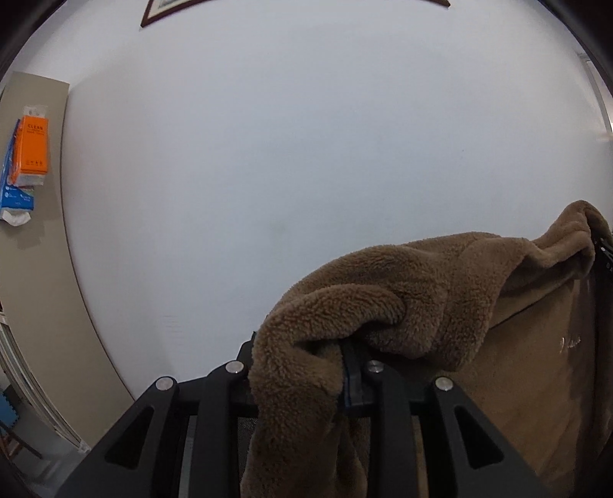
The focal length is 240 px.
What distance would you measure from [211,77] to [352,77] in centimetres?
38.5

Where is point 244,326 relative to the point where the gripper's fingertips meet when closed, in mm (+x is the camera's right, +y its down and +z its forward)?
(-172, 158, 536)

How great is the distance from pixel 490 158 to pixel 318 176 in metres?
0.576

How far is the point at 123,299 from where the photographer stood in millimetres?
632

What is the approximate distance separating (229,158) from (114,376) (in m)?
1.020

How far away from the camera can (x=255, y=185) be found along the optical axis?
1.845 ft

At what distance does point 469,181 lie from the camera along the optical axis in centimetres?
55.4

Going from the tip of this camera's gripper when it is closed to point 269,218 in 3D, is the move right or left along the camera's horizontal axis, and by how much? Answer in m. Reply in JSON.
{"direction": "left", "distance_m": 0.084}

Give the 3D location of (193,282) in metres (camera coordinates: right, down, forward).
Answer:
(-0.310, 0.059, 0.622)

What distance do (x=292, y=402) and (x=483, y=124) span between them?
0.876 metres

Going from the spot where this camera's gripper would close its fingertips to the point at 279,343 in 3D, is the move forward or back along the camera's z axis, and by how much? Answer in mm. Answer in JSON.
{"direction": "back", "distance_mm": 56}

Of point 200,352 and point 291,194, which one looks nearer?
point 291,194

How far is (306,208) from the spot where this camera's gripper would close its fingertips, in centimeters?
48.4

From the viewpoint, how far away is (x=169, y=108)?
490 millimetres

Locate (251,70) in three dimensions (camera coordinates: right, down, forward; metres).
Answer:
(-0.136, -0.513, 0.472)

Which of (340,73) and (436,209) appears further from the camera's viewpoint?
(436,209)

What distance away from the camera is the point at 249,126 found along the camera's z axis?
1.700 feet

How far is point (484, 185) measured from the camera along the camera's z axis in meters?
0.555

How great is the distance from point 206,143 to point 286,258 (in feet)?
1.233

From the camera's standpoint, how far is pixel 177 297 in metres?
0.634

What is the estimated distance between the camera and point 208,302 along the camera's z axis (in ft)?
2.104

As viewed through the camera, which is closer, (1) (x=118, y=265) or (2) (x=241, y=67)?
(2) (x=241, y=67)

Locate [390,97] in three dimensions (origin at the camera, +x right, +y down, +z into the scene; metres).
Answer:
(0.238, -0.442, 0.496)

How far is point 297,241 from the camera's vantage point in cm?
60.7

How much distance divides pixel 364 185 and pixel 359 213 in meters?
0.075
